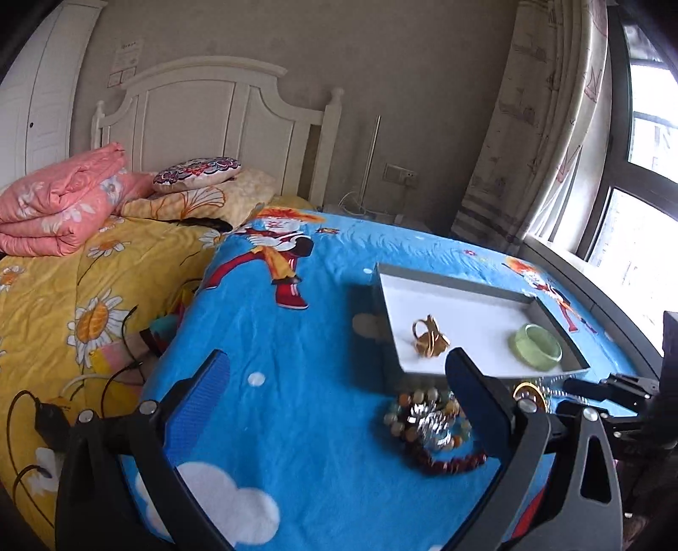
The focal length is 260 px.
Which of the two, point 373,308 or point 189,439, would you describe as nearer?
point 189,439

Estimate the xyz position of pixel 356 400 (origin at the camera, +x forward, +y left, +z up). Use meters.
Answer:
(0.186, -0.014, -0.093)

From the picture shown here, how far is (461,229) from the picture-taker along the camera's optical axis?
40.08 inches

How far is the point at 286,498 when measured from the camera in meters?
0.111

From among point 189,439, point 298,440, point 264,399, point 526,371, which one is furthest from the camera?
point 526,371

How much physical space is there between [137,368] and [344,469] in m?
0.359

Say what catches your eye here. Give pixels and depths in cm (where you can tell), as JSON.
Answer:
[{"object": "folded pink quilt", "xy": [59, 204]}, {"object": "gold ring", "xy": [430, 341]}, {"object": "shallow grey tray", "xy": [466, 293], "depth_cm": 34.2}, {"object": "green jade bangle", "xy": [536, 346]}]

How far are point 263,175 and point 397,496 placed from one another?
119.6cm

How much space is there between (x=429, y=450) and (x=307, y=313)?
175 mm

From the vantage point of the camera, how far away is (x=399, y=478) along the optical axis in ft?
0.434

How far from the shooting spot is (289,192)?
3.918 feet

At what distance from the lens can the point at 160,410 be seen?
0.061 m

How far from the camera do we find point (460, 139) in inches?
42.34

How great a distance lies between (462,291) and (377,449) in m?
0.260

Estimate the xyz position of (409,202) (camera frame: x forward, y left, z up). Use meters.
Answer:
(1.251, -0.362, 0.385)

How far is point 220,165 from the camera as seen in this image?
0.864 metres

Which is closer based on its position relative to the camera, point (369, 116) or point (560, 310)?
point (560, 310)

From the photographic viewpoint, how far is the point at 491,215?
92.4 centimetres
